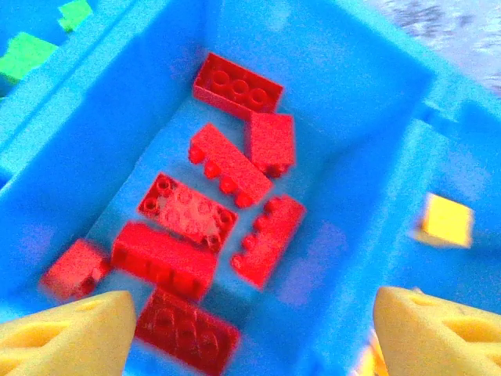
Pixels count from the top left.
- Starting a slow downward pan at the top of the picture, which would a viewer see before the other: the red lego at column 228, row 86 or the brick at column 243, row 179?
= the red lego
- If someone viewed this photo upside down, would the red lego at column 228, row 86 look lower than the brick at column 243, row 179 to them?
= yes
